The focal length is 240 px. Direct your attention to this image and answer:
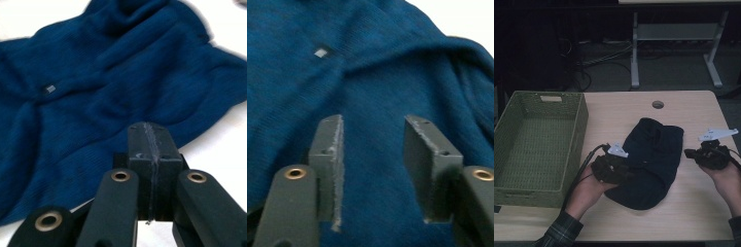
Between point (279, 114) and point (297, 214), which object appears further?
point (279, 114)

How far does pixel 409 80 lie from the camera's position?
192mm

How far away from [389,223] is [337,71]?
0.11 meters

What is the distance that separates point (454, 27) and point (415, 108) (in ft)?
0.33

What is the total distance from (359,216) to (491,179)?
97mm

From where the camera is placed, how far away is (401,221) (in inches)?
5.91

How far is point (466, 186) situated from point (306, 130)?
0.391 ft

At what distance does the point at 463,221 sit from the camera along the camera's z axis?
72mm

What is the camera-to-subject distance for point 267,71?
6.74 inches

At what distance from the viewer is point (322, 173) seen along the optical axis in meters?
0.08

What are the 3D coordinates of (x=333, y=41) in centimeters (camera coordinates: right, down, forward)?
(-3.0, -6.6, 19.2)

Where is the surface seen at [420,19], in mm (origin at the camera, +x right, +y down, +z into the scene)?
(42, -90, 211)

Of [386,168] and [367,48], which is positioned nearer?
[386,168]

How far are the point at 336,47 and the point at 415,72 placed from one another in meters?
0.07

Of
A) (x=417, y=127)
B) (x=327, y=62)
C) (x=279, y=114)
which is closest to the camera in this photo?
(x=417, y=127)

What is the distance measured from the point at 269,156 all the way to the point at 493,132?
15.6cm

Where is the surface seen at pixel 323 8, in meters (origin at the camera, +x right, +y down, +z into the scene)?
(-0.041, -0.100, 0.204)

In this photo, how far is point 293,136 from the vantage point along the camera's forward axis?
159 mm

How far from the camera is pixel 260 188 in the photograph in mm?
136

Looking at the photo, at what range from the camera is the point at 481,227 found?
59mm

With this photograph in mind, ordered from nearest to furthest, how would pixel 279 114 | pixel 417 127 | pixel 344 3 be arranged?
pixel 417 127, pixel 279 114, pixel 344 3

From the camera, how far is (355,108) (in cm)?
17.7

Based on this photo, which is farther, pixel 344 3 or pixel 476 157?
pixel 344 3
